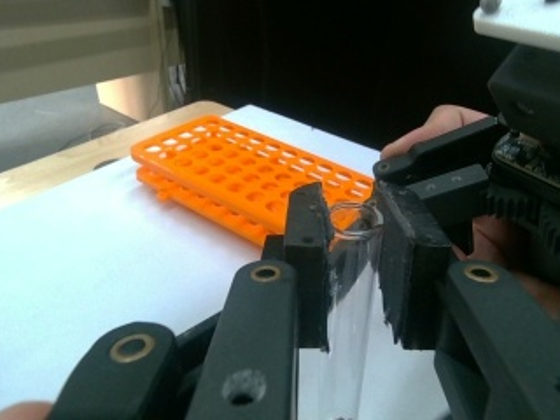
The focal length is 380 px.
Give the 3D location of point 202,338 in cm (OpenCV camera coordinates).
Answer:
(-1.4, 2.4, 7.2)

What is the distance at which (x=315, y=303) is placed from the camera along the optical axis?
0.269ft

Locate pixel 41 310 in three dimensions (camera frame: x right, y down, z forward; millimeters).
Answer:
(-177, 75, 297)

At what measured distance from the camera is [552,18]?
0.09m

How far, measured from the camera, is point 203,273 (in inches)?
13.24

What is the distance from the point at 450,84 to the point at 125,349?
1.09 m

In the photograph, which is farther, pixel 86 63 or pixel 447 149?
pixel 86 63

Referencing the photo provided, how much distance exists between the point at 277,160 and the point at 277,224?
109 mm

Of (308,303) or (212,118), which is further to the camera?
(212,118)

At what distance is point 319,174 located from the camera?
389 millimetres

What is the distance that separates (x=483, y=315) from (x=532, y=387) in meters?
0.01

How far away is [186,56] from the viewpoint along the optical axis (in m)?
1.42

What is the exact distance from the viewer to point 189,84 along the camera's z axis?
58.00 inches

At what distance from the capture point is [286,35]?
1.26 m

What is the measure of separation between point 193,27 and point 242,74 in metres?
0.23

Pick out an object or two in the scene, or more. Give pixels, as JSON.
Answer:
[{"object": "clear glass test tube", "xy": [352, 289]}]

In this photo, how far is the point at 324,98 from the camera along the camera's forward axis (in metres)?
1.27

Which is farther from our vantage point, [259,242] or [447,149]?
[259,242]
